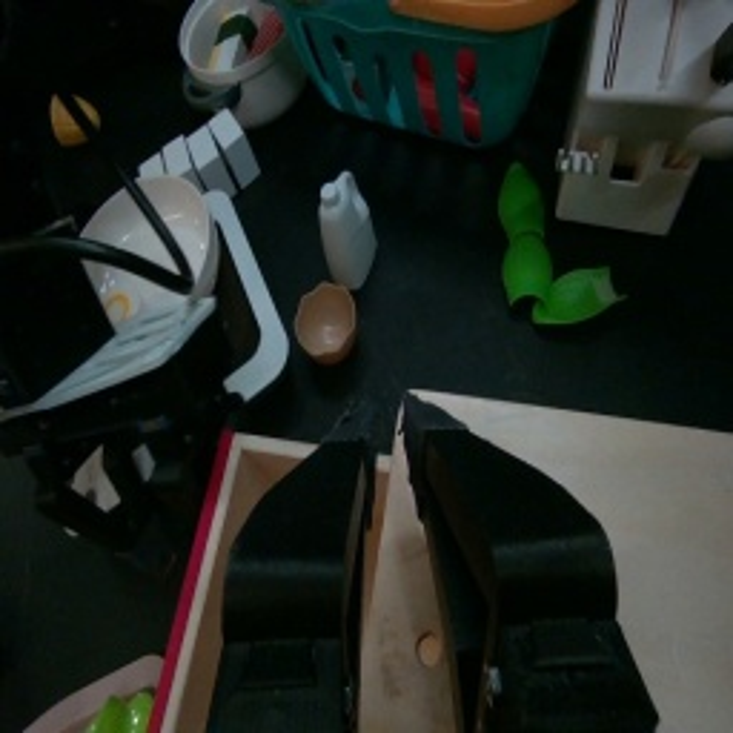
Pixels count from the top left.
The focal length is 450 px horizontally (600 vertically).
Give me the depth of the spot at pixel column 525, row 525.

Roughly 7.6 cm

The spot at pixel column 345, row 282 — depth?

Roughly 33.5 cm

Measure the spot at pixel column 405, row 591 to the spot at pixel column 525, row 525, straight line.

Roughly 9.3 cm

